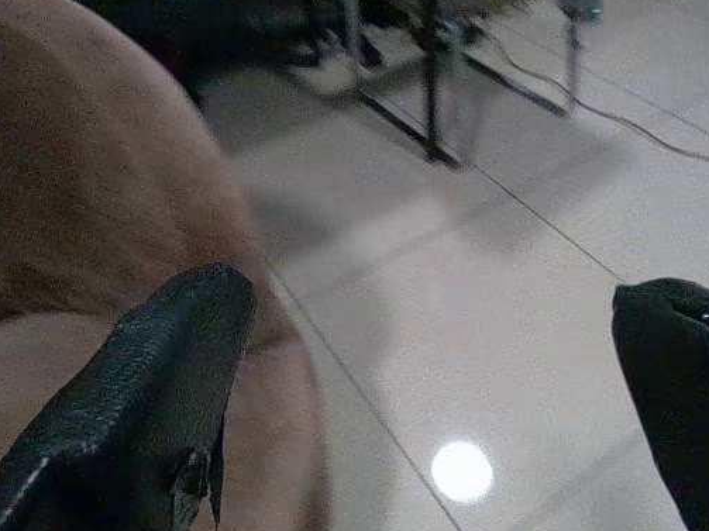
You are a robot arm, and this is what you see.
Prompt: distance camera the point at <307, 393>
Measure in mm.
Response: 649 mm

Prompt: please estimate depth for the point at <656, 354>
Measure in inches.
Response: 3.3 in

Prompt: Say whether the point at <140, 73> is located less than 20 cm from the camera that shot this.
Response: no

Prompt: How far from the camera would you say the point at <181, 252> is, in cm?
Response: 50.8 cm

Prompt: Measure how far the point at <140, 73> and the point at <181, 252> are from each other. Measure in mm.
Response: 176 mm

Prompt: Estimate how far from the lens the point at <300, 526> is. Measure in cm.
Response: 54.2 cm

